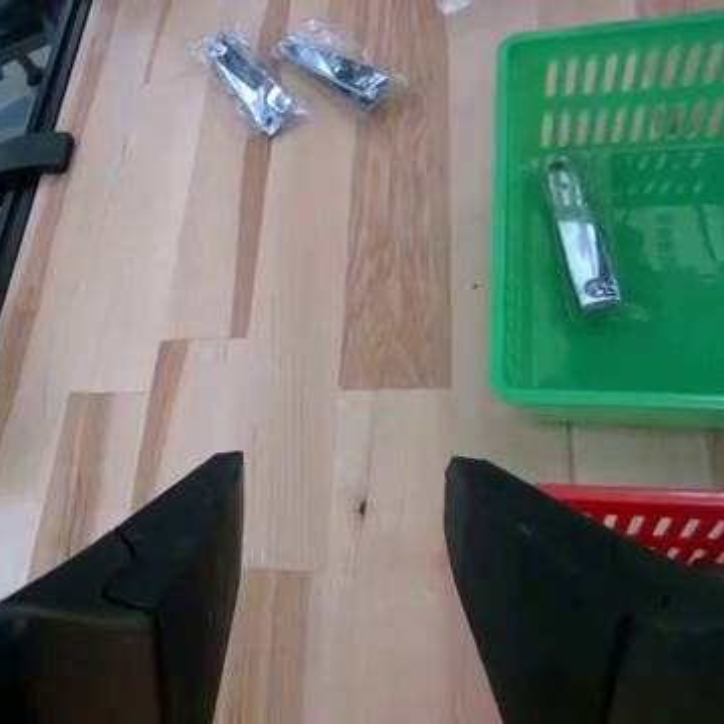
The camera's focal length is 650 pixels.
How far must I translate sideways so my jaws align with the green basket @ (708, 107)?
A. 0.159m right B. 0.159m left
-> A
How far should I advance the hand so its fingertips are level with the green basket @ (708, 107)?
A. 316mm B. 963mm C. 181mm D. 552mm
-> C
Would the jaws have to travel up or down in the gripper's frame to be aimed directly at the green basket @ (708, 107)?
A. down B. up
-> B
